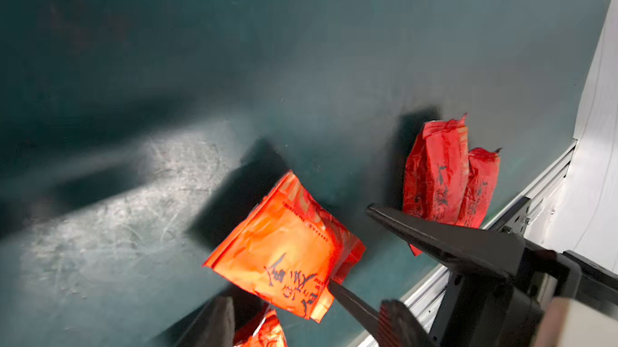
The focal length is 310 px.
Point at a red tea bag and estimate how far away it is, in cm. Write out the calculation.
Position in the image: (289, 249)
Opposite edges: (258, 295), (331, 215)
Size in the image = √((331 - 258)² + (295 - 215)²) = 108 px
Actual size ≈ 5.1 cm
Depth = focal length × actual size / size in the image = 310 × 5.1 / 108 = 14.6 cm
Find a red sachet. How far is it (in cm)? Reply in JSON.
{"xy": [437, 162], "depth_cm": 21.5}
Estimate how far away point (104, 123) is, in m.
0.104
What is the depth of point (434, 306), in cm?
35.1
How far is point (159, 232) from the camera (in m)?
0.127
